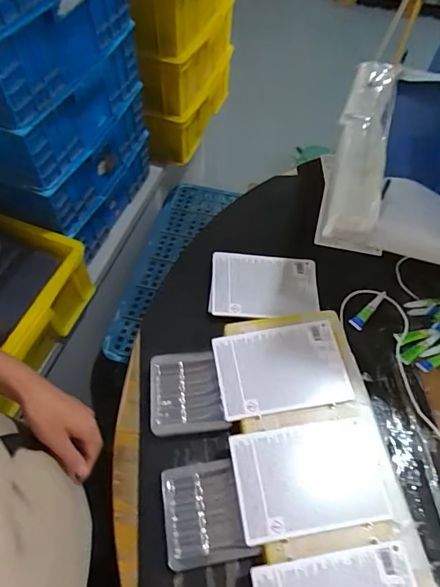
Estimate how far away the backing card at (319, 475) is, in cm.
48.5
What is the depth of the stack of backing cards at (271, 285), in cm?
65.9
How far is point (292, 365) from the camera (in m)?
0.554
